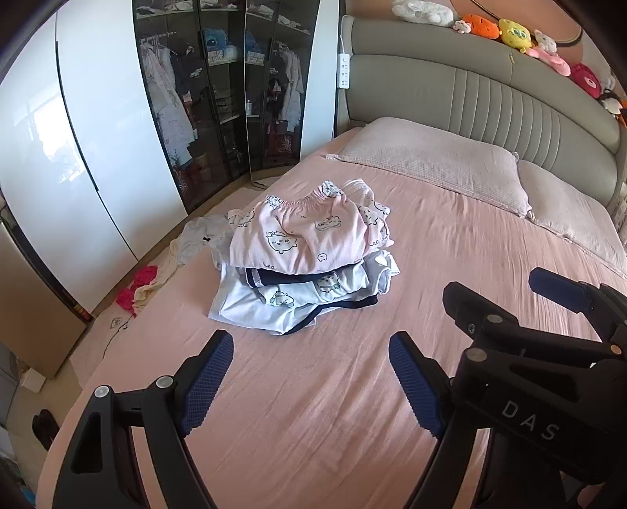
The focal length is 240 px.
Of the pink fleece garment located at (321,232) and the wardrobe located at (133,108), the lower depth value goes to the pink fleece garment.
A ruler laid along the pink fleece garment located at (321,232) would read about 0.21 metres.
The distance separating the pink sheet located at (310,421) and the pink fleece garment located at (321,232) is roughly 0.25 metres.
